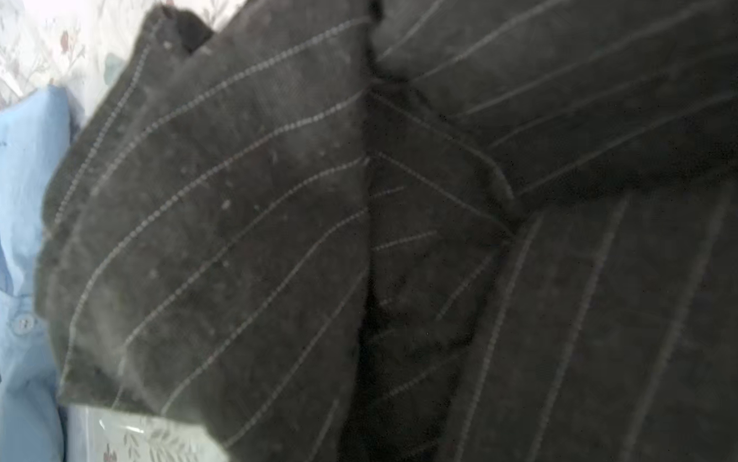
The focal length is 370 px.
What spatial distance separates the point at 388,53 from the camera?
73 mm

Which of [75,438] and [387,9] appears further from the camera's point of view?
[75,438]

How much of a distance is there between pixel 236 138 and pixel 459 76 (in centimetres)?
4.5

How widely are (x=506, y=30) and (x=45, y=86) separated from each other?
31.9cm

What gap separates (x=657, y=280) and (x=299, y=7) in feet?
0.253

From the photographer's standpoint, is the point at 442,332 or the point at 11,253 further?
the point at 11,253

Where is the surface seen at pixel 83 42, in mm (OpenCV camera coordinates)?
(-184, -114, 205)

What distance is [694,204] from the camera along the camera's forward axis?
7.2 cm

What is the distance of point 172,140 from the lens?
6.7 cm

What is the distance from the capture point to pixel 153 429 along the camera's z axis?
17.8 centimetres

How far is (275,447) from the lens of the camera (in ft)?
0.231

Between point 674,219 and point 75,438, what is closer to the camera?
point 674,219

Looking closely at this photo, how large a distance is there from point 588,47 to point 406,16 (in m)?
0.030

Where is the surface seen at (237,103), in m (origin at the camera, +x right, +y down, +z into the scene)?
(-0.026, -0.023, 0.068)

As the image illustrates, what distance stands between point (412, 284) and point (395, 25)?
5.0cm

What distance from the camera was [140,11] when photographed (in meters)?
0.174

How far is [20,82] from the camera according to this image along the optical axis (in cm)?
25.8

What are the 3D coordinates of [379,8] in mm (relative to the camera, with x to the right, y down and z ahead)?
(2, -41, 72)

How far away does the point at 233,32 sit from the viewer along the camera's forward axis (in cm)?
6.9

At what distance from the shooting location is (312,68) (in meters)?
0.070

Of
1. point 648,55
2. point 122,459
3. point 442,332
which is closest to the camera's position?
point 648,55

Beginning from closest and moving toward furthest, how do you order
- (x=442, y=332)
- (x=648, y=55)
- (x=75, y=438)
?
(x=648, y=55) < (x=442, y=332) < (x=75, y=438)
